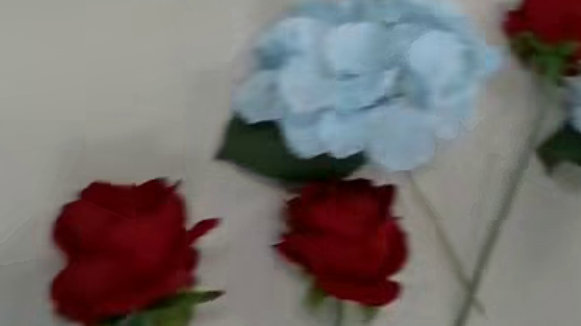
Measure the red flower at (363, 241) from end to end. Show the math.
Physical size ≈ 7.9 cm
Edges: (286, 224), (407, 252)
Size in pixels = √((407 − 286)² + (252 − 224)²) = 124 px
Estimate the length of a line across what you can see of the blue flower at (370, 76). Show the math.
Physical size ≈ 14.6 cm
Edges: (271, 27), (468, 125)
Size in pixels = √((468 − 271)² + (125 − 27)²) = 220 px
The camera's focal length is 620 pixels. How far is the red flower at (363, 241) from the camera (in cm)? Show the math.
Depth = focal length × physical size / size in pixels = 620 × 7.9 / 124 = 39.5 cm
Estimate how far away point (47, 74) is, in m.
0.345
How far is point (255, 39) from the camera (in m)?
0.416
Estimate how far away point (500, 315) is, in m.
0.503
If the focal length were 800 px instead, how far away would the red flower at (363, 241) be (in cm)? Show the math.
Depth = focal length × physical size / size in pixels = 800 × 7.9 / 124 = 51.0 cm
